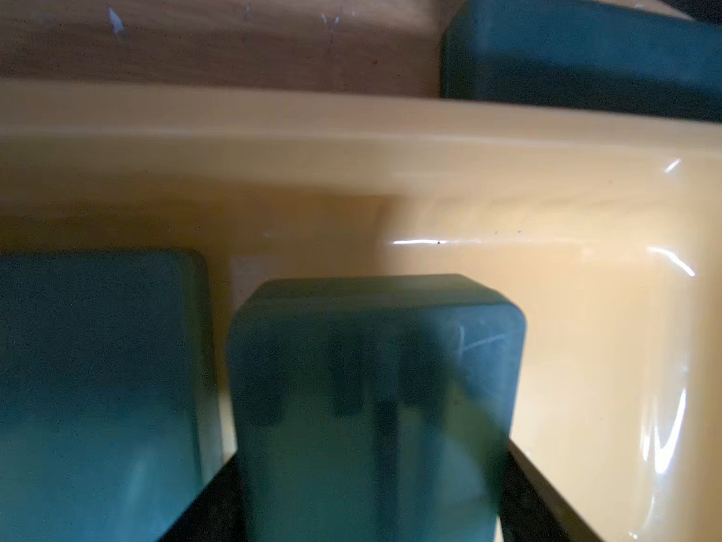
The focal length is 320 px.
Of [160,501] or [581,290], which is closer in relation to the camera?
[160,501]

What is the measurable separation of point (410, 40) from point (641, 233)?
0.127 metres

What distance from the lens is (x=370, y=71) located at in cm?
12.7

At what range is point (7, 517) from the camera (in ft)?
0.307

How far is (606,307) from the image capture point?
14.5cm

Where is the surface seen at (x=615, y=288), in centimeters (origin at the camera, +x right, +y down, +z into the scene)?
(11.8, 0.8, 14.3)

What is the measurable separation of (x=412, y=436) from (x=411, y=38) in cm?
13.6

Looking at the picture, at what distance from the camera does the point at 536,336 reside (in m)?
0.141

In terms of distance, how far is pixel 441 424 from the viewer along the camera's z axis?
7.3 centimetres

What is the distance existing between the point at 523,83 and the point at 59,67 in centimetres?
15.7

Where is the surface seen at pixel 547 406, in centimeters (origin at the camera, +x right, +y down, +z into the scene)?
(8.9, 6.0, 14.8)

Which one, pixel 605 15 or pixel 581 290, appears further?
pixel 581 290

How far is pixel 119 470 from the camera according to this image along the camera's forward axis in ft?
0.324

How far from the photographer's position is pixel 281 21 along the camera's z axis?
0.119 metres

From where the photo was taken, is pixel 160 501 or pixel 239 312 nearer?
pixel 239 312

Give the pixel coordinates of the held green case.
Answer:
[376,380]

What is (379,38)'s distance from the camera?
12.6 centimetres

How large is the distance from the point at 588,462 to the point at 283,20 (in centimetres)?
23.3
